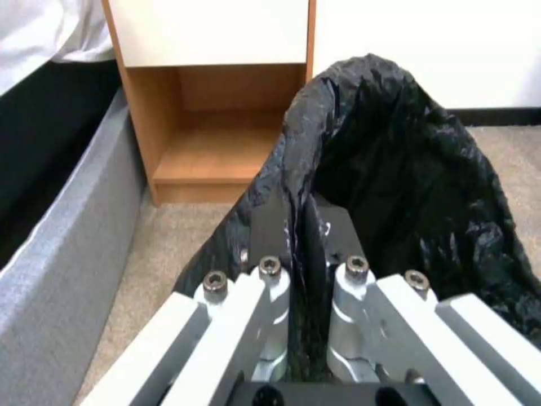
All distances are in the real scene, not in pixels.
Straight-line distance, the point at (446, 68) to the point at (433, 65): 4.5 cm.
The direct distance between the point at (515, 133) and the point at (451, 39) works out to 35.9 cm.
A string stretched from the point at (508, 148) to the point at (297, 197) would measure 106.7 cm.
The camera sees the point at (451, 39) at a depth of 81.7 cm.
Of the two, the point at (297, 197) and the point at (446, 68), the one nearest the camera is the point at (297, 197).
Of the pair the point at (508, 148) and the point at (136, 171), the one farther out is the point at (508, 148).
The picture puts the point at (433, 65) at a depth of 85.7 cm.
